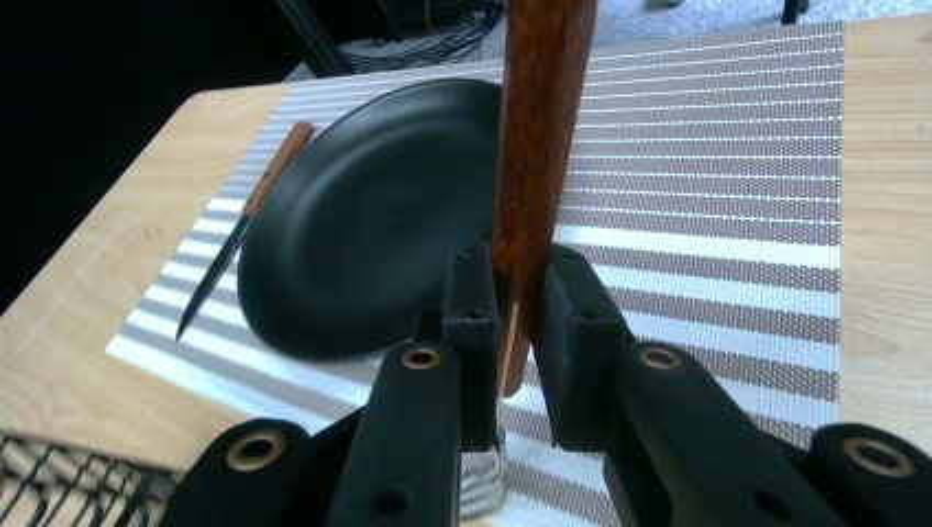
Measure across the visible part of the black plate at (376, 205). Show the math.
True size ≈ 20.9 cm
Opposite edges: (277, 347), (481, 82)
Size in pixels = √((481 − 277)² + (347 − 82)²) = 334 px
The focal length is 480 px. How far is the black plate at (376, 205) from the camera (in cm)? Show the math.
Distance from the camera = focal length × true size ÷ size in pixels = 480 × 20.9 ÷ 334 = 30.0 cm
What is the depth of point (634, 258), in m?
0.23
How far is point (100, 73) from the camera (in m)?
1.04
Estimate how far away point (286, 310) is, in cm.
28.5
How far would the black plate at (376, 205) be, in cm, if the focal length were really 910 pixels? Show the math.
Distance from the camera = focal length × true size ÷ size in pixels = 910 × 20.9 ÷ 334 = 56.9 cm
